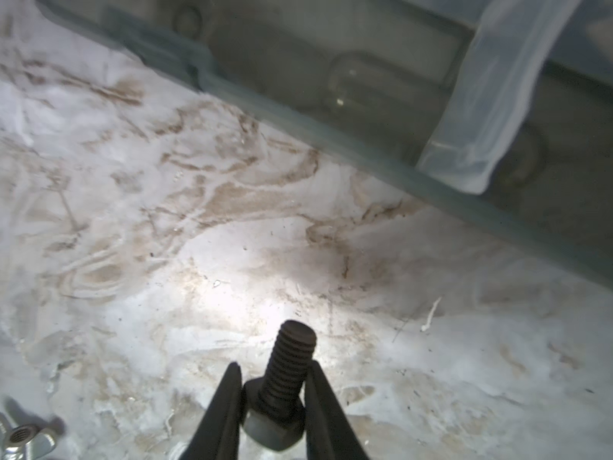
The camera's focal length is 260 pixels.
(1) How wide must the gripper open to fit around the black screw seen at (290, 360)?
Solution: 13mm
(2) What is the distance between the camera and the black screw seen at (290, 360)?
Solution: 81mm
